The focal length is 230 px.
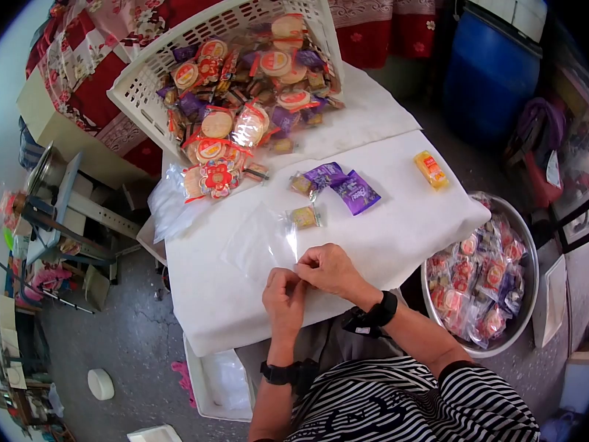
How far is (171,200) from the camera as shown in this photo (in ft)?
1.79

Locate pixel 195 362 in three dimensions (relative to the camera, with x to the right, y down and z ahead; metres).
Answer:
(-0.341, 0.487, 0.618)

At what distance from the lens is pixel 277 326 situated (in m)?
0.33

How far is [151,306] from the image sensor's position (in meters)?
0.93

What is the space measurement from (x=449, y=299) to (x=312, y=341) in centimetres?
53.9

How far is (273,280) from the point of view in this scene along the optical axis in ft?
1.19

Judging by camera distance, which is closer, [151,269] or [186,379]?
[186,379]

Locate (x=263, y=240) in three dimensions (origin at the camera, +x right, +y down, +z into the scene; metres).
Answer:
(-0.061, 0.039, 0.447)

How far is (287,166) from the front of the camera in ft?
1.61

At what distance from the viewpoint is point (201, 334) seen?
1.318 feet

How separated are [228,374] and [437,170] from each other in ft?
2.71

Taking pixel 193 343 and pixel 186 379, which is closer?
pixel 193 343

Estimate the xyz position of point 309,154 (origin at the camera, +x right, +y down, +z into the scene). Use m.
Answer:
(0.034, -0.149, 0.492)

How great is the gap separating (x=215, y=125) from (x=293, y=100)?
0.19m

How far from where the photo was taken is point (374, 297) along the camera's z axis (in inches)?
11.90

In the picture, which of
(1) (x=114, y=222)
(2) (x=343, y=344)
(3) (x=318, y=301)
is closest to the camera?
(3) (x=318, y=301)

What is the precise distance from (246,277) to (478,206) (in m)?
0.52

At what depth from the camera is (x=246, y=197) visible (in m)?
0.49

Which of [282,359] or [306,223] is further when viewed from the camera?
[306,223]

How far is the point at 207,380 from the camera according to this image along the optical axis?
616 millimetres

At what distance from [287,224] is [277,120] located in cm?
25.1

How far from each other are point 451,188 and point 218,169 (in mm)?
519

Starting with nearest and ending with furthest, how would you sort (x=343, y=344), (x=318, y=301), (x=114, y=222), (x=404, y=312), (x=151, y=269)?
1. (x=404, y=312)
2. (x=318, y=301)
3. (x=343, y=344)
4. (x=114, y=222)
5. (x=151, y=269)
